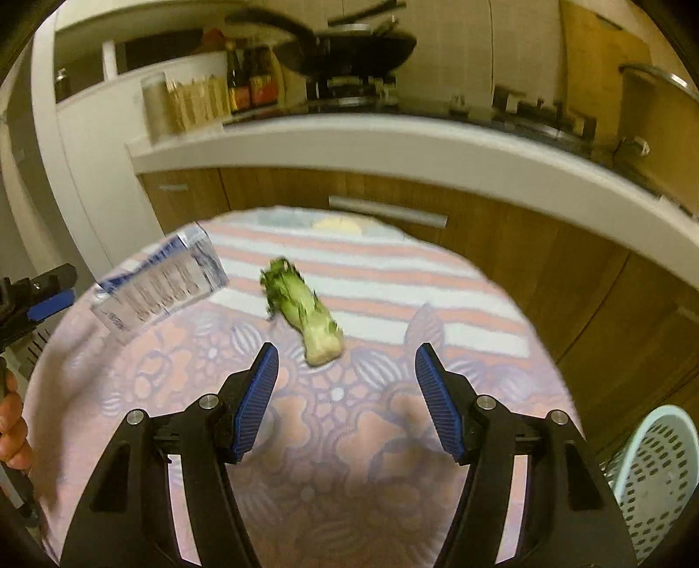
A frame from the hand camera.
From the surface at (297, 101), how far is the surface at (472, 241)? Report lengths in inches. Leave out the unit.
33.7
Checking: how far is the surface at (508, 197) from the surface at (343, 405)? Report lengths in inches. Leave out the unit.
8.9
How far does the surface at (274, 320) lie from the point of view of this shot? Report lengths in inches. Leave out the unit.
7.9
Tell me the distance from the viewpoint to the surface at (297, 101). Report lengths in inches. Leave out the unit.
31.0
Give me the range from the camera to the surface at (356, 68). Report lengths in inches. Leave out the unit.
15.4
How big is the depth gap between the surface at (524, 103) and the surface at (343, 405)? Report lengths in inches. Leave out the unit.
7.2
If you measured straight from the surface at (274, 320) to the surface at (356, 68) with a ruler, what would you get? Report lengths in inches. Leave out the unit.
19.1
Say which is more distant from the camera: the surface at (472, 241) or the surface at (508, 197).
surface at (472, 241)
